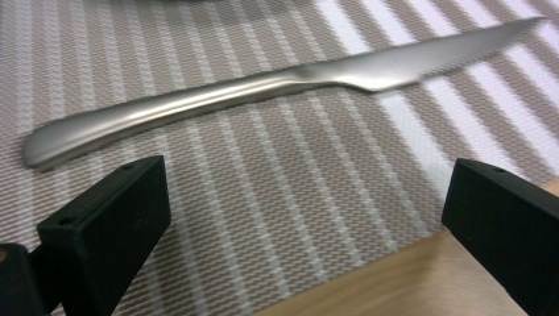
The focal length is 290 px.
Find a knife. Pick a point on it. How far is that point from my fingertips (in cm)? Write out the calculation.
Where the fingertips would meet: pixel (303, 177), depth ≈ 11.4 cm
Knife: pixel (381, 70), depth ≈ 12.1 cm
Forward = object depth - fingertip depth = 12.1 - 11.4 = 0.7 cm
Right of the fingertips ≈ 3.4 cm
Down from the fingertips ≈ -4.5 cm
Distance = √(forward² + right² + down²) = √(0.7² + 3.4² + (-4.5)²) = 5.7 cm
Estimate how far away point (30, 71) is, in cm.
12.7
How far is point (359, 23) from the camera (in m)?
0.139
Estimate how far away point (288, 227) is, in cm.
9.8
